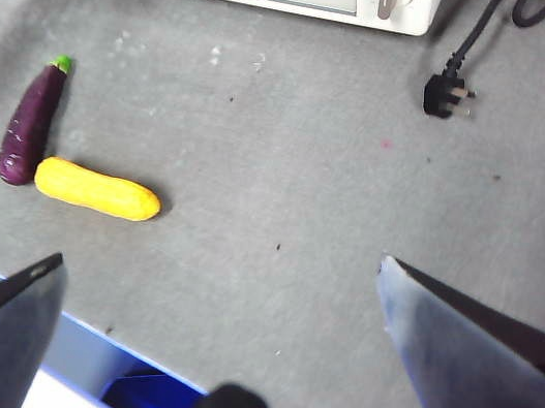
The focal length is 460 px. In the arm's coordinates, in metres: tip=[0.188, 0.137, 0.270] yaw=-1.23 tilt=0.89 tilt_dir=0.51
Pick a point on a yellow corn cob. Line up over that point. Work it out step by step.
Yellow corn cob: at (96, 189)
Where the gripper would land: (289, 371)
Offset right in the picture ≈ -0.166 m
Offset up in the picture ≈ 0.157 m
Picture right, in the arm's axes = (cos(yaw), sin(yaw)) = (cos(-1.23), sin(-1.23)) = (0.334, -0.942)
Picture up, in the arm's axes = (-sin(yaw), cos(yaw)) = (0.942, 0.334)
Move = offset right × picture right + offset up × picture up = -0.166 × (0.334, -0.942) + 0.157 × (0.942, 0.334) = (0.092, 0.209) m
New position = tip + move = (0.188, 0.137) + (0.092, 0.209) = (0.280, 0.346) m
Distance to move = √(0.092² + 0.209²) = 0.228 m
Lined up to begin with (within 0.02 m)? 0.228 ≥ 0.02, so no
